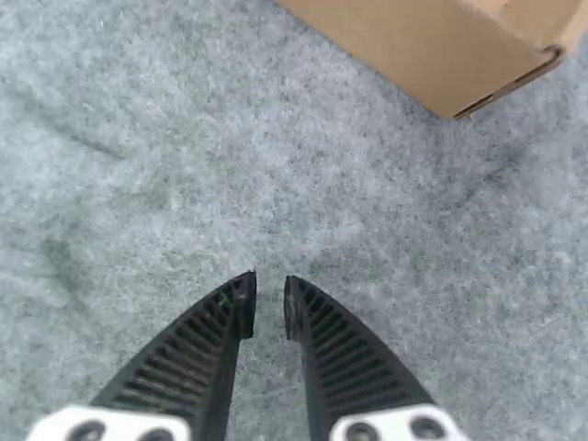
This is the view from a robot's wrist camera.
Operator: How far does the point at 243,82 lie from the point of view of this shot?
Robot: About 0.147 m.
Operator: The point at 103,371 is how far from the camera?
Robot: It's about 0.131 m away.
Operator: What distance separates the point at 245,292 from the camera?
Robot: I'd estimate 0.116 m.
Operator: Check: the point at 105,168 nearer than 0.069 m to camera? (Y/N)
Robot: N.
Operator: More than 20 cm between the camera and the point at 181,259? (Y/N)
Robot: N.
